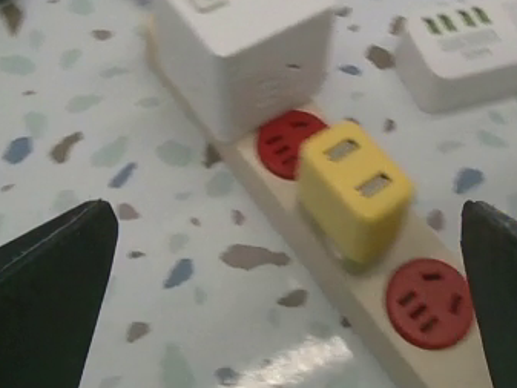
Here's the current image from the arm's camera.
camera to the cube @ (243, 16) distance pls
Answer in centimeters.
Close to 23.4cm.
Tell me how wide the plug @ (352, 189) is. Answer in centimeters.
Probably around 4.9cm.
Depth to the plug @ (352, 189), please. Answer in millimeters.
That's 211mm.
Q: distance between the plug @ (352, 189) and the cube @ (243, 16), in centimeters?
Straight line: 8.0cm.
